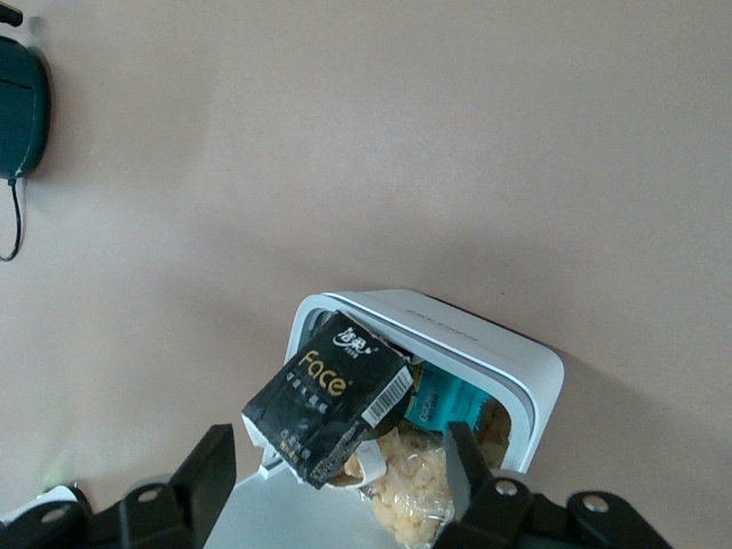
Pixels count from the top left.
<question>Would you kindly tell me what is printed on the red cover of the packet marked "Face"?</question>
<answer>The packet marked "Face" is actually black rather than red, and it has gold and white printing.</answer>
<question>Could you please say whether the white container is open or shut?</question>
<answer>The white container is open, with items showing at its mouth.</answer>
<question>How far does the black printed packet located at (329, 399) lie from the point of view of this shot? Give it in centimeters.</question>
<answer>20.3 centimeters</answer>
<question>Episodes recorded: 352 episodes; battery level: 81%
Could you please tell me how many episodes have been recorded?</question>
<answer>352 episodes</answer>
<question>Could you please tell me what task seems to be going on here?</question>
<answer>Handling packets in a container</answer>
